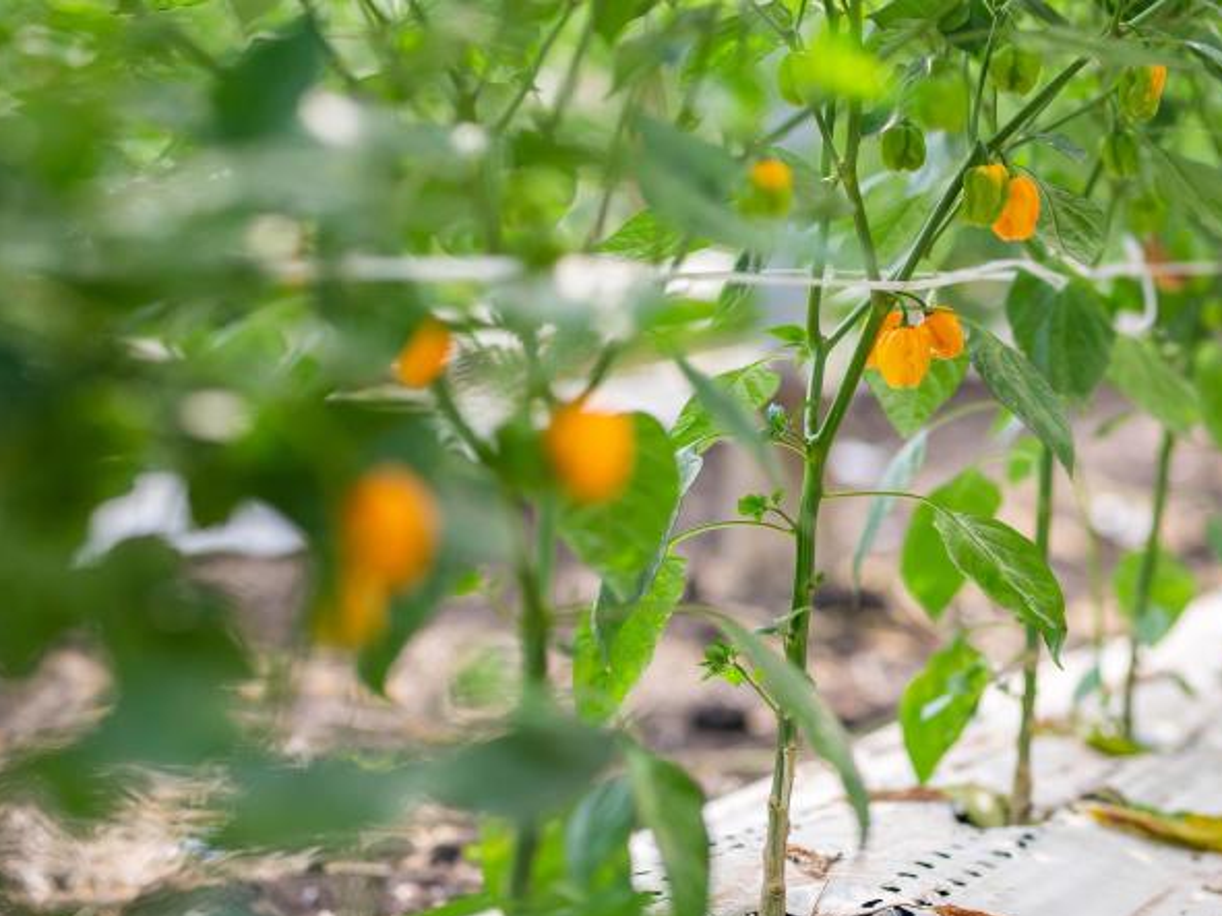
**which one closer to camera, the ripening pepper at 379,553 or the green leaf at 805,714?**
the ripening pepper

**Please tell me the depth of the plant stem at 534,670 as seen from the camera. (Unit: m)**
0.977 m

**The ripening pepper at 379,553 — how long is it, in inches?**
2.7 in

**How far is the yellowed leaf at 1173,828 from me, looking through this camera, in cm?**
159.8 cm

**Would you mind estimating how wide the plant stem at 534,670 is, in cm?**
1.1 cm

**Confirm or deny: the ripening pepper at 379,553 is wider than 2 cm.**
yes

